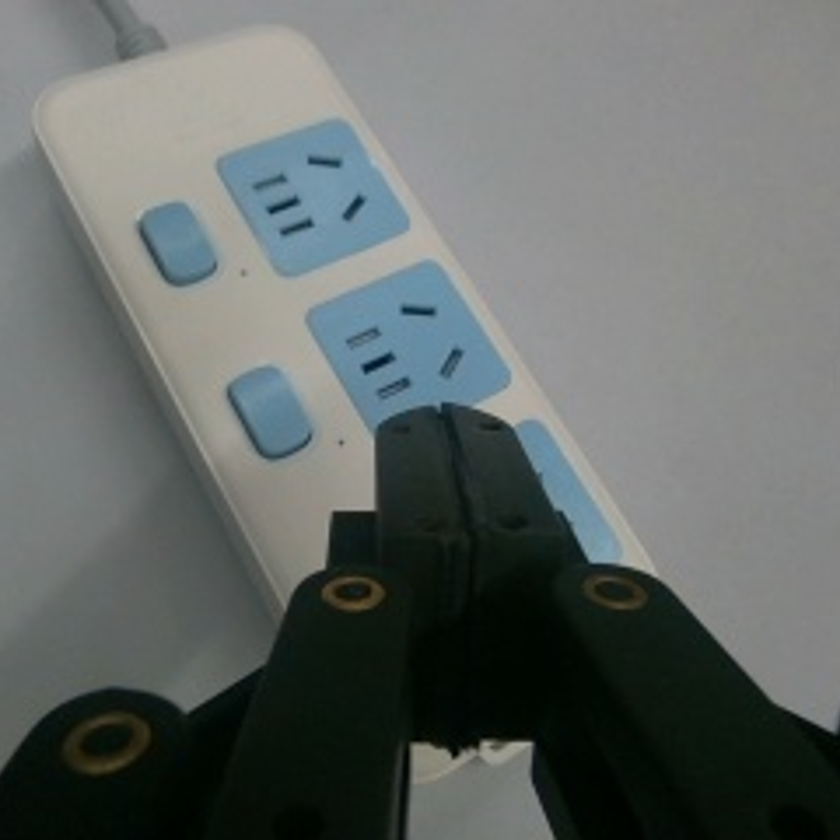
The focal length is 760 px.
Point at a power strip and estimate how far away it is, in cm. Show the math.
Position in the image: (309, 323)
Edges: (180, 434), (453, 264)
Size in the image = √((453 − 180)² + (434 − 264)²) = 322 px
Real size ≈ 7.2 cm
Distance from the camera = focal length × real size / size in the image = 760 × 7.2 / 322 = 17.0 cm
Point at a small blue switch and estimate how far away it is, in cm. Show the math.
Position in the image: (260, 393)
Edges: (250, 371), (290, 452)
Size in the image = √((290 − 250)² + (452 − 371)²) = 90 px
Real size ≈ 1.9 cm
Distance from the camera = focal length × real size / size in the image = 760 × 1.9 / 90 = 16.0 cm
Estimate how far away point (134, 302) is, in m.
0.16
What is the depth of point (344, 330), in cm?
16.2
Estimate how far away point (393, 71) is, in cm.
22.6
